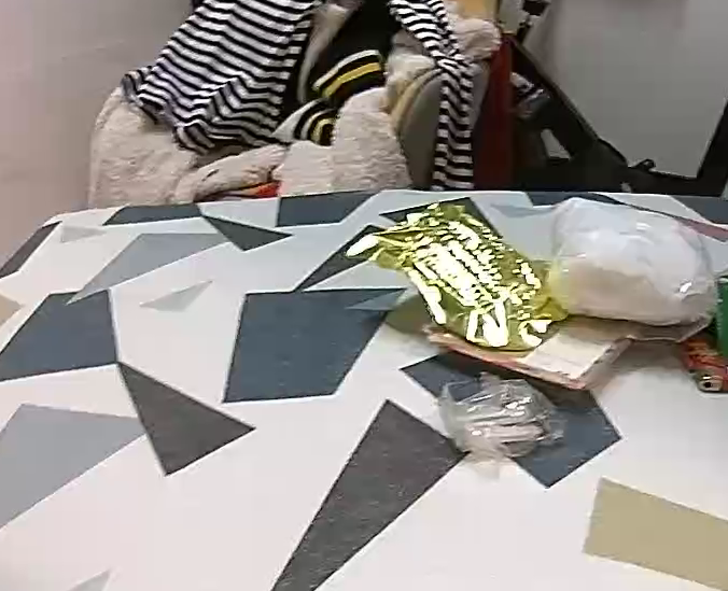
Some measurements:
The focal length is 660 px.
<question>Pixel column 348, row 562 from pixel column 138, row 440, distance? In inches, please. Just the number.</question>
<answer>5.8</answer>
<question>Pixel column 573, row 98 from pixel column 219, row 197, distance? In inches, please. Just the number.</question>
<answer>37.9</answer>
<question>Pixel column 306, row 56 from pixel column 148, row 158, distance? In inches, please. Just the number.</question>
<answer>11.4</answer>
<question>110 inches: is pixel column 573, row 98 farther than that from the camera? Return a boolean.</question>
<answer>false</answer>
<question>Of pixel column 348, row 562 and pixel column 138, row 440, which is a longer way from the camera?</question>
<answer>pixel column 138, row 440</answer>
